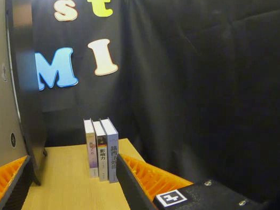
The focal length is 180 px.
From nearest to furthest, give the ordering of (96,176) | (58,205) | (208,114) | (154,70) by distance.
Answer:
(58,205) → (96,176) → (208,114) → (154,70)

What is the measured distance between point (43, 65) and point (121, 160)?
1.002 metres

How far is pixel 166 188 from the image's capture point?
10.5cm

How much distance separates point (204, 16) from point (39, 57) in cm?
97.7

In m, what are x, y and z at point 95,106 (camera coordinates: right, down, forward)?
(-0.282, 0.009, 1.055)

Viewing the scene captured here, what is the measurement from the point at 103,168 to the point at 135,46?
906mm

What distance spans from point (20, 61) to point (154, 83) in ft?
2.611

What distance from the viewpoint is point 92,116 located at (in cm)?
105.1

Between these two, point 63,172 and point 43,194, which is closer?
point 43,194

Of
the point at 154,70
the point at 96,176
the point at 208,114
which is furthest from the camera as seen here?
the point at 154,70

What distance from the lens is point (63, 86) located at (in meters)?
0.970

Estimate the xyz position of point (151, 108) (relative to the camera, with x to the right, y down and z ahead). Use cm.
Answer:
(7.2, 2.3, 105.7)

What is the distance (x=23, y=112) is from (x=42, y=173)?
0.334m

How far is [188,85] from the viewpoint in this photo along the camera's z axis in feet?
2.820

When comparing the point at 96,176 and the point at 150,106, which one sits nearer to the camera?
the point at 96,176

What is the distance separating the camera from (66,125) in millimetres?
988

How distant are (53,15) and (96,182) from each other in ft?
3.812

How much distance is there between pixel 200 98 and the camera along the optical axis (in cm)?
80.3

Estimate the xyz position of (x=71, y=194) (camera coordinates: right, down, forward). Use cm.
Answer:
(-17.7, 32.8, 44.8)

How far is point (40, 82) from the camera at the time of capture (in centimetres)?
90.4

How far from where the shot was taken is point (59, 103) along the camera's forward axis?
0.964 metres

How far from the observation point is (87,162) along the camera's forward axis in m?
0.644

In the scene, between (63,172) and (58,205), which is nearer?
(58,205)
